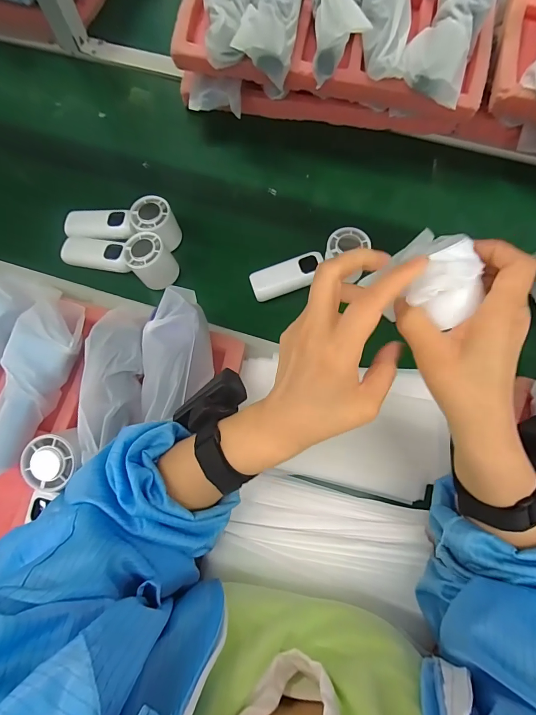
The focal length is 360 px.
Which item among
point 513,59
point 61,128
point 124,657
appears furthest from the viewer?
point 61,128

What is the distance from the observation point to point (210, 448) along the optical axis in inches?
11.25

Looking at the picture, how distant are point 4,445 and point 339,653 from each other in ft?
1.153

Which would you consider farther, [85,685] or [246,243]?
[246,243]

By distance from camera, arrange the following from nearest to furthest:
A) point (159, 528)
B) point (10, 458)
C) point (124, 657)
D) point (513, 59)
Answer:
point (124, 657)
point (159, 528)
point (10, 458)
point (513, 59)

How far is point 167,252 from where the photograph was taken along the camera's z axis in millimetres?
471

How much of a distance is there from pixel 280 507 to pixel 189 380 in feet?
0.546

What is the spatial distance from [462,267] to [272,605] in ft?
0.969

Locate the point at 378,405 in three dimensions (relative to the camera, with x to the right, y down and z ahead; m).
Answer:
(0.078, 0.034, 0.252)

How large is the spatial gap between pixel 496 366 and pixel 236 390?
203 millimetres

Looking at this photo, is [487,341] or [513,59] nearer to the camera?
[487,341]

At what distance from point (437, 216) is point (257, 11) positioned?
1.437ft

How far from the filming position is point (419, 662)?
0.253m

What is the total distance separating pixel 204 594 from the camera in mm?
285

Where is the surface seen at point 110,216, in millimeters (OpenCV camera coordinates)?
(-216, -194, 488)

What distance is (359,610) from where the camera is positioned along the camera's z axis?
0.963ft

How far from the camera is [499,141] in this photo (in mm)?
555

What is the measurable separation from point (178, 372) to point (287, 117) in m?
0.457

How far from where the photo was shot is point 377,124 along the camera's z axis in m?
0.560

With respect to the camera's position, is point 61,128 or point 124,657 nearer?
point 124,657

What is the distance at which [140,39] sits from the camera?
67.4 centimetres

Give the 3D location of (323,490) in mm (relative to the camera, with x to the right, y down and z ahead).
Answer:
(61, 147, 395)

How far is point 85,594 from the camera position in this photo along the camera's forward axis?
0.218m
